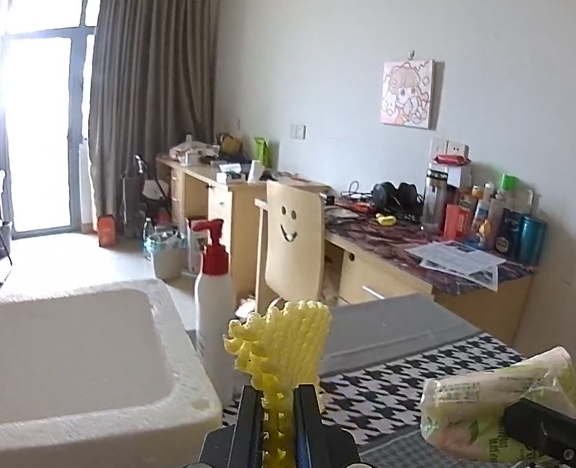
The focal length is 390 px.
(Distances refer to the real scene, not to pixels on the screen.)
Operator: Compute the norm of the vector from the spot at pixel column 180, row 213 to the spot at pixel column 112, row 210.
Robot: About 1.039 meters.
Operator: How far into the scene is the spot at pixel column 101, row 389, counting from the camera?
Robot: Approximately 0.288 meters.
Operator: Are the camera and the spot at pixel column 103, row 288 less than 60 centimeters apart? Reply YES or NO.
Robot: YES
